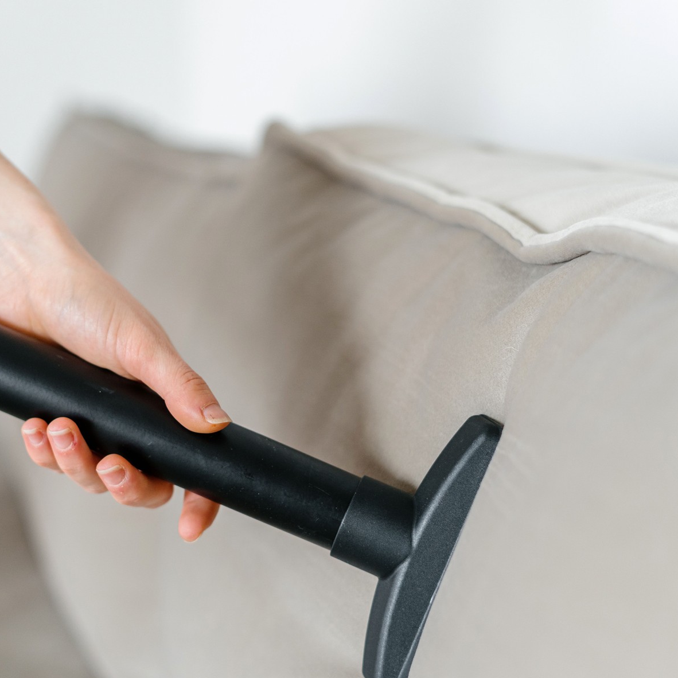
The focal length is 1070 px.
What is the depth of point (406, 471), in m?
0.514
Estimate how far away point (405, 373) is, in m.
0.541
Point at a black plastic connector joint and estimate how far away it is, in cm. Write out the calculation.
Location: (376, 529)
Edges: (363, 571), (388, 486)
Span in the image = sqrt((388 - 363)**2 + (571 - 486)**2) = 89 px
Physical span ~ 3.9 cm
Depth = focal length * physical span / span in the image = 1070 * 3.9 / 89 = 46.9 cm
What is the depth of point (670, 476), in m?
0.355
